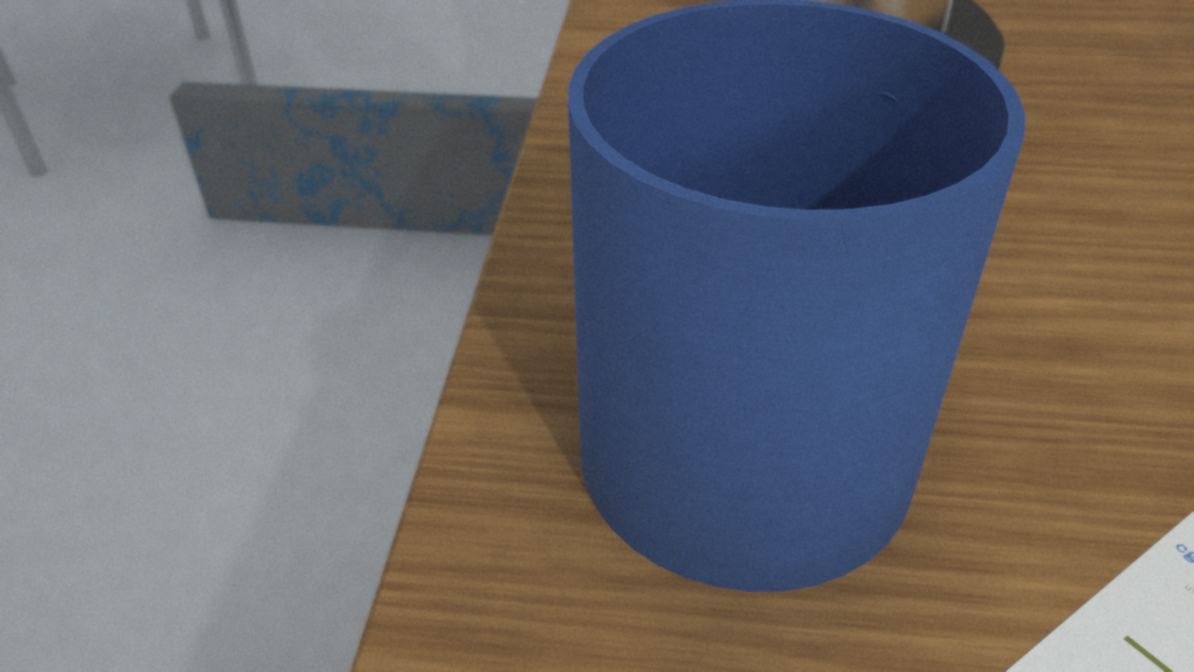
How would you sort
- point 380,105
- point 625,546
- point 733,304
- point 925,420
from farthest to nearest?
point 380,105 > point 625,546 > point 925,420 > point 733,304

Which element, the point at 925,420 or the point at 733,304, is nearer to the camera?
the point at 733,304

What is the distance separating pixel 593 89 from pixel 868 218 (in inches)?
2.82

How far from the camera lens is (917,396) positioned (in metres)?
0.203

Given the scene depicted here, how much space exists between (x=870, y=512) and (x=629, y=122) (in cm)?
10.4

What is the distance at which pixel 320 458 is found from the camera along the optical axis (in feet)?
3.990

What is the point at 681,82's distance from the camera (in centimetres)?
23.4

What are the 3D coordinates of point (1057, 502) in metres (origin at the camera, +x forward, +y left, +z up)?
(0.252, -0.116, -0.042)

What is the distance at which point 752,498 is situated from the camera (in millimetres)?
211

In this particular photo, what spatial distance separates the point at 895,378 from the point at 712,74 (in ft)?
0.287

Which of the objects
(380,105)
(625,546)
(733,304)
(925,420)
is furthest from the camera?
(380,105)

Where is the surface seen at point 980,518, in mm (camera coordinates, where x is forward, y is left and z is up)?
(248, -95, -45)

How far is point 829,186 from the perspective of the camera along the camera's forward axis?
252 mm

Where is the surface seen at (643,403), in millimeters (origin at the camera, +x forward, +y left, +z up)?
(207, -10, -14)

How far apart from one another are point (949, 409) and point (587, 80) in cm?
14.4

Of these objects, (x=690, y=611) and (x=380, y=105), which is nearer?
(x=690, y=611)

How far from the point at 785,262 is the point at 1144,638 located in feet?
0.432

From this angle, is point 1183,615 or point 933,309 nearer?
point 933,309

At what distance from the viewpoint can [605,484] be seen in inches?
9.41

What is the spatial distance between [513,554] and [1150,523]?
0.157 metres

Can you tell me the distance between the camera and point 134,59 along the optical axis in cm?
202.4

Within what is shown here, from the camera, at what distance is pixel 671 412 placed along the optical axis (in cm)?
20.3

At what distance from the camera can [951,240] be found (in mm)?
175
